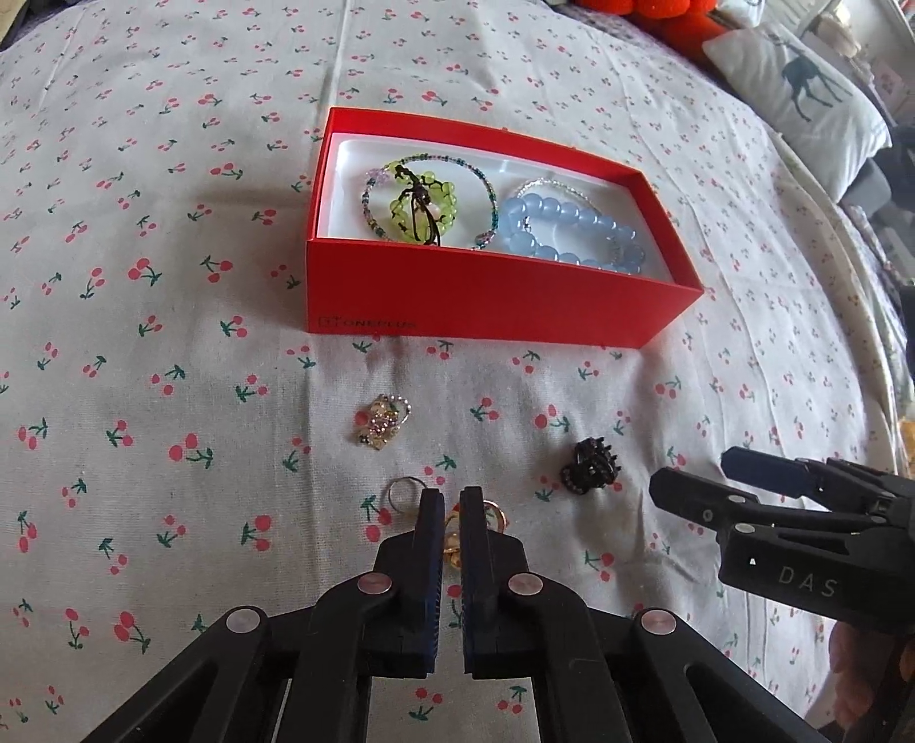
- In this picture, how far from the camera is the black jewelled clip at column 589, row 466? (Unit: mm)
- 173mm from the camera.
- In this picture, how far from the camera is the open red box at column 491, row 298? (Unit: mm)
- 164mm from the camera.
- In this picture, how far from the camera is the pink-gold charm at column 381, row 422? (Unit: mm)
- 165mm from the camera.
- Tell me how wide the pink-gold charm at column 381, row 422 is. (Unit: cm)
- I'd say 1.6cm.
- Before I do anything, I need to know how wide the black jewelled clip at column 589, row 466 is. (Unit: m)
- Around 0.026m, I'd say.
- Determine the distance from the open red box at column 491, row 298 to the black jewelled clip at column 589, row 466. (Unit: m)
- approx 0.082m
